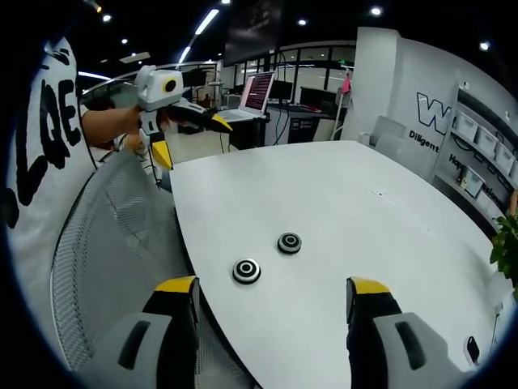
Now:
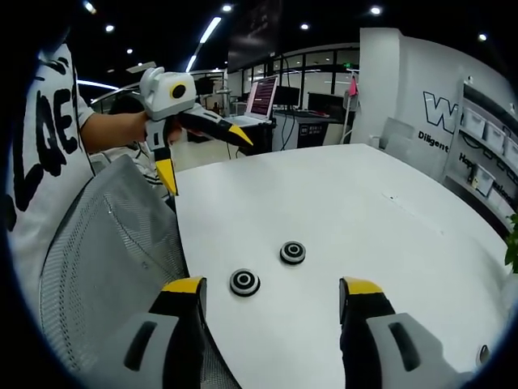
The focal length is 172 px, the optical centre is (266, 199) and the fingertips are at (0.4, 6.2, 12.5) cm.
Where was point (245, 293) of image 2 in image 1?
[248, 280]
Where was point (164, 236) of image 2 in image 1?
[164, 228]
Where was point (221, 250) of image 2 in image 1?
[221, 240]
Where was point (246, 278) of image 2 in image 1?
[248, 266]
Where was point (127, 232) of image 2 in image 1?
[128, 227]
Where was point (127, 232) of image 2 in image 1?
[128, 226]
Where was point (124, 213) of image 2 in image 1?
[125, 207]
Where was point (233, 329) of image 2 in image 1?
[238, 315]
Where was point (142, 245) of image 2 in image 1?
[143, 238]
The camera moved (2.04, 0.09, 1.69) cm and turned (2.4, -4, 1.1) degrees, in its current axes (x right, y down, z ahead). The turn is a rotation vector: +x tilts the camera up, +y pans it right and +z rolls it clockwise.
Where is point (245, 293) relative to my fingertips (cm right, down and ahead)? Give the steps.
Same point in image 1: (248, 280)
Lens distortion: large, but it has little effect on this depth
Corrected for the turn = (248, 280) rotated by (-2.4, 4, -1.1) degrees = (261, 289)
Disparity in x = 261 - 245 = 16 px
Pixels from centre = 261 - 266 = -5 px
Depth = (focal length × move right - pixels from centre × move ahead) / disparity = (172 × 2.04 - (-5) × 1.69) / 16 = (350.88 - (-8.45)) / 16 = 359.33 / 16 = 22.5 cm
Right of the camera ≈ -3.1 cm
Down from the camera ≈ 13.9 cm
Offset = (right, down, depth) - fingertips = (-3.1, 13.9, 22.5) - (0.4, 6.2, 12.5) = (-3.5, 7.7, 10.0) cm
Is that point where the fingertips would close? no
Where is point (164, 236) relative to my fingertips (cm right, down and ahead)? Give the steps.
Same point in image 1: (164, 228)
Lens distortion: too large to triangulate
Estimated depth ≈ 29.3 cm
Right of the camera ≈ -20.4 cm
Down from the camera ≈ 7.4 cm
Offset = (right, down, depth) - fingertips = (-20.4, 7.4, 29.3) - (0.4, 6.2, 12.5) = (-20.8, 1.2, 16.8) cm
Is that point where the fingertips would close? no
